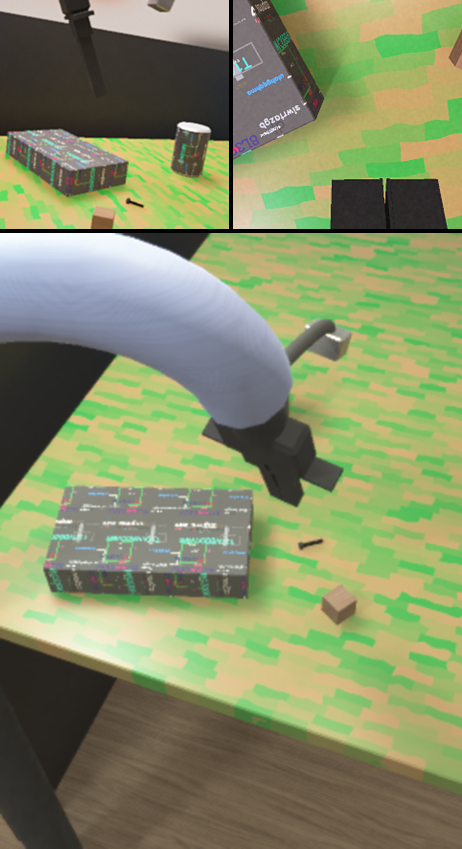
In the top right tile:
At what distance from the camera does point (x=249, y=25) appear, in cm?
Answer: 27
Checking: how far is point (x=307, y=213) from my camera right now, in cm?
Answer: 36
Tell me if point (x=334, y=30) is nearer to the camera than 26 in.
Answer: yes
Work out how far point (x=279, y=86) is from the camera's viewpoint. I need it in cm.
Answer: 28
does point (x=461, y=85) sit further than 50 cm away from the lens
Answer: no
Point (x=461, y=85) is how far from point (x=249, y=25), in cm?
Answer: 15
